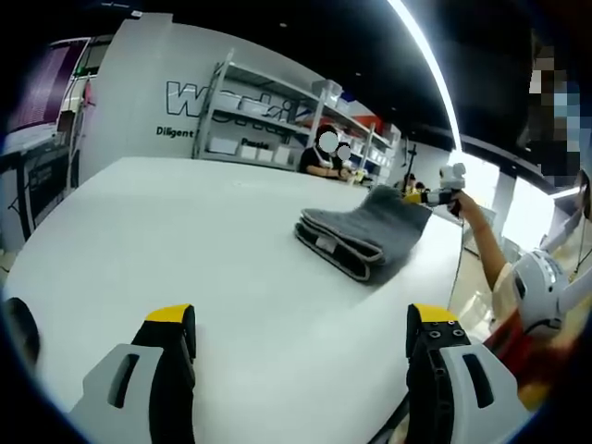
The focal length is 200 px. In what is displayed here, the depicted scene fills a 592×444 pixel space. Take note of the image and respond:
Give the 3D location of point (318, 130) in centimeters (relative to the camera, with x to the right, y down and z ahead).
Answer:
(19.6, -92.3, 183.9)

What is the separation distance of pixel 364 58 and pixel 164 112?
118.08 inches

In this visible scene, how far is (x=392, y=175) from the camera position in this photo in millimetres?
5251

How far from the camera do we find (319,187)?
3.118 ft

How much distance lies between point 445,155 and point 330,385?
668.3cm

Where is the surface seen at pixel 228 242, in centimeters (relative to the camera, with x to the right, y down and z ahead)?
(-9.4, 2.7, 24.5)

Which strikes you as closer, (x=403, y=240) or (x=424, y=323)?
(x=424, y=323)

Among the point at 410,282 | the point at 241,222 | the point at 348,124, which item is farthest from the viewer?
the point at 348,124

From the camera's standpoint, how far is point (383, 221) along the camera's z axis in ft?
1.353

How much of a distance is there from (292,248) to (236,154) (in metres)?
2.500

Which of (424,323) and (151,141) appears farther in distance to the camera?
(151,141)

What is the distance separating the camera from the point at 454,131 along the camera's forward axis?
3028 millimetres

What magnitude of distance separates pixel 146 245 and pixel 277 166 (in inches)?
110.28

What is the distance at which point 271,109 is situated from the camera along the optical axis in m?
2.722

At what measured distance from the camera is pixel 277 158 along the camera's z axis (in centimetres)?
274.3

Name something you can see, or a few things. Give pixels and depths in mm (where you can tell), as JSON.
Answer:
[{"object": "forearm", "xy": [481, 245]}, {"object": "grey towel", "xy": [356, 233], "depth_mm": 277}, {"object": "white table", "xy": [185, 240], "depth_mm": 218}]

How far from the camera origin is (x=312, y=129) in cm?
260.9

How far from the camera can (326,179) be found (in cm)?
150.0
